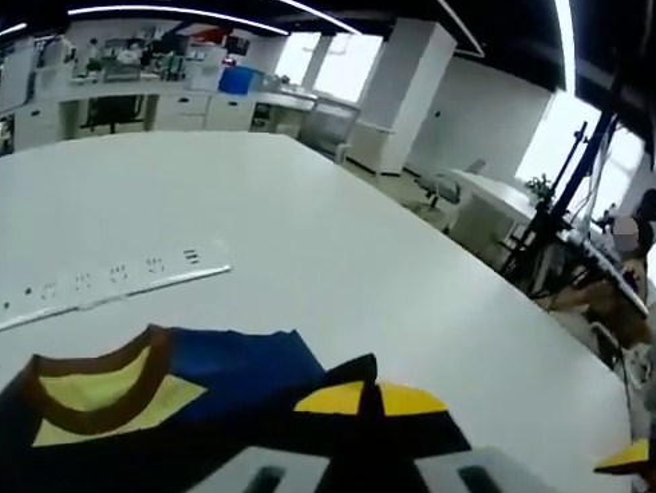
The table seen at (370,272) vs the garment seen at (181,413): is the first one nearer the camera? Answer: Nope
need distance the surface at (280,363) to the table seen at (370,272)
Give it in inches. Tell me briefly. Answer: The distance from the surface at (280,363) to the table seen at (370,272) is 7.3 in.
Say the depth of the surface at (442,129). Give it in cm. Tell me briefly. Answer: The surface at (442,129) appears at a camera distance of 429.3 cm.
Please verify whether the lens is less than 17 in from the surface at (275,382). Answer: Yep
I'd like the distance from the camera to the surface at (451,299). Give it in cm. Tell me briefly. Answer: The surface at (451,299) is at a depth of 35.6 cm.
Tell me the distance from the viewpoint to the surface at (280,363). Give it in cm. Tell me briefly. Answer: Relative to the camera, the surface at (280,363) sits at a depth of 20.1 cm.
